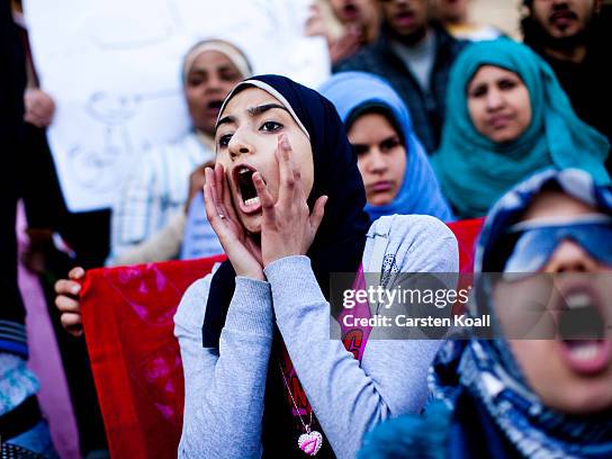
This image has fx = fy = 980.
Measured from the camera, the necklace is 1.23 m away.
With the surface at [568, 359] set to zero depth, the surface at [365, 326] sits at 0.22 m.
The estimated distance from the necklace located at [308, 435] to the dark blue hijab located at [326, 181] is 0.34 m.
Taking depth into account, the surface at [568, 359] and the surface at [100, 276] are 0.73 m apart.
